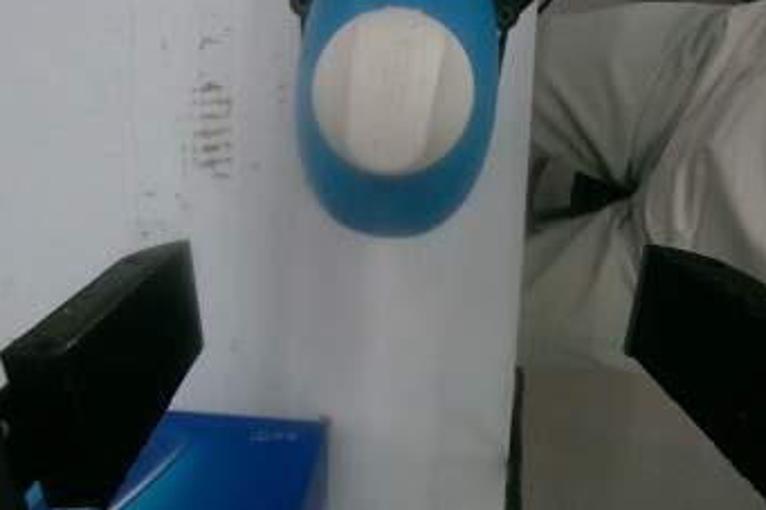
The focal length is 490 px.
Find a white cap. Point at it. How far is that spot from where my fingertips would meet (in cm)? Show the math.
Where the fingertips would meet: at (405, 279), depth ~ 11.4 cm
White cap: at (391, 90), depth ~ 8.8 cm
Forward = object depth - fingertip depth = 8.8 - 11.4 = -2.6 cm
Right of the fingertips ~ -0.5 cm
Down from the fingertips ~ -3.6 cm
Straight-line distance = sqrt(forward**2 + right**2 + down**2) = sqrt((-2.6)**2 + (-0.5)**2 + (-3.6)**2) = 4.5 cm
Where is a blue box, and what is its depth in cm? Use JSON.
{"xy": [223, 466], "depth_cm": 32.0}
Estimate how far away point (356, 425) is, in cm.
39.1
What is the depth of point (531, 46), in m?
0.350
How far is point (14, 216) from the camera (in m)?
0.391
